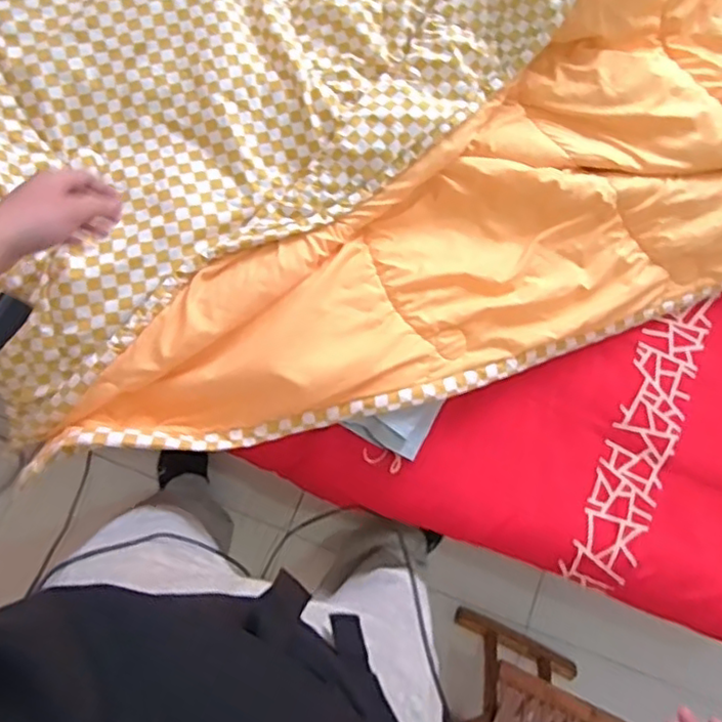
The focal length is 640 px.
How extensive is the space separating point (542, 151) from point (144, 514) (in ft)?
2.91

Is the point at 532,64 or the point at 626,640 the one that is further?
the point at 626,640

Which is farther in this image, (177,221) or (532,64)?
(532,64)

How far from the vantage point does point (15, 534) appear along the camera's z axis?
1.49m

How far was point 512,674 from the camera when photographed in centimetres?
136.2

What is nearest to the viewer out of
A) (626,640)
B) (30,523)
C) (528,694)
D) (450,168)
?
(450,168)

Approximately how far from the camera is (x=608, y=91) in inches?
44.62

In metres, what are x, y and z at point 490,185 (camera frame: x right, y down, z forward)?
(0.230, -0.320, 1.100)

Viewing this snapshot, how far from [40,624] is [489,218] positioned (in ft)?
3.15

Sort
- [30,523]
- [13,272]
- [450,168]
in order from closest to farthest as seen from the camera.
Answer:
[13,272], [450,168], [30,523]

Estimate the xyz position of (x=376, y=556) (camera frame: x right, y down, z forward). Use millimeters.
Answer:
(27, 351, 1314)

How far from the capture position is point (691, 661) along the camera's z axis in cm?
196.1

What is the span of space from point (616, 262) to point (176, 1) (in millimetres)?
916

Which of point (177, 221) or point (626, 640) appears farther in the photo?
point (626, 640)

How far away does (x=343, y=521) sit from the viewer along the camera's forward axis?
5.095ft

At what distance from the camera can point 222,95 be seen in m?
1.03

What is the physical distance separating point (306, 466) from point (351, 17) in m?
0.80

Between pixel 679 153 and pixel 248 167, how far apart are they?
0.79 meters

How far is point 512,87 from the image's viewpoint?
1134 millimetres

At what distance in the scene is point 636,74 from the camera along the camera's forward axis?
3.688ft

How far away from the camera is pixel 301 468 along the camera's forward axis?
1.11 meters

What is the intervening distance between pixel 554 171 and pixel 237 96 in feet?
1.91

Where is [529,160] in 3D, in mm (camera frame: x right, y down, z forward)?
(305, -368, 1103)
